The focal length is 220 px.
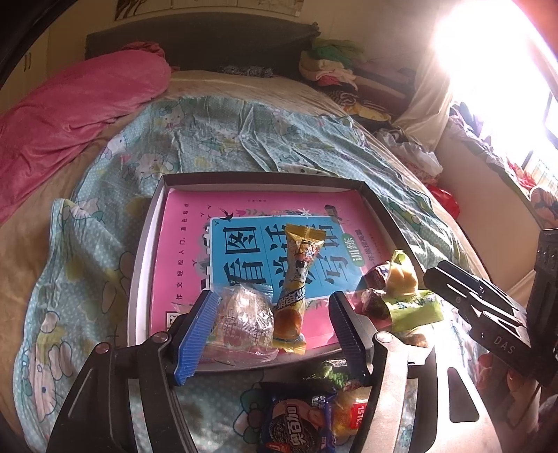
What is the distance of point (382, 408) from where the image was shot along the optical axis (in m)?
0.04

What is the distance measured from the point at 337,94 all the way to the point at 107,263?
1.62 metres

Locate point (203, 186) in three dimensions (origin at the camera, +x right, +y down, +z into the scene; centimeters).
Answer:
(-9.5, -7.0, 27.1)

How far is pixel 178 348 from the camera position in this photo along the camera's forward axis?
0.07 metres

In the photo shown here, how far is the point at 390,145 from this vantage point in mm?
1229

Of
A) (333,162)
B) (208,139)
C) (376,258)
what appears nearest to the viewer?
(376,258)

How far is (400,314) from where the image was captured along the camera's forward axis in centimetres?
16.2

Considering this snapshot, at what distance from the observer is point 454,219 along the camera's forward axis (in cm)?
116.1

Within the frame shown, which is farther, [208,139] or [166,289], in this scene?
[208,139]

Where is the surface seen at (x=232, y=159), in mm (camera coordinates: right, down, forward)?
(-73, -137, 353)

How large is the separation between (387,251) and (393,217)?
0.09 metres

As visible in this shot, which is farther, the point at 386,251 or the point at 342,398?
the point at 386,251

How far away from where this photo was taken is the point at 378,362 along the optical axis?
63 mm

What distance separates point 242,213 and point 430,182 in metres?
1.47

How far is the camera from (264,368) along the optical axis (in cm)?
15.0

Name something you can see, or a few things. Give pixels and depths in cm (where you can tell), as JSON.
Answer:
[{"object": "book", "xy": [195, 244], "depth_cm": 22.2}, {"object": "long snack packet", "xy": [297, 278], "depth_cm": 17.2}, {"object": "biscuit packet", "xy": [297, 422], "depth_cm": 11.0}, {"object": "shallow box", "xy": [380, 209], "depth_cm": 29.0}, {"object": "patterned quilt", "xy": [244, 132], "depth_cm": 45.0}, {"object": "clear-wrapped snack", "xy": [244, 313]}]

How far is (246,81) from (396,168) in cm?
101.2

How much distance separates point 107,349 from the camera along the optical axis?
61 mm
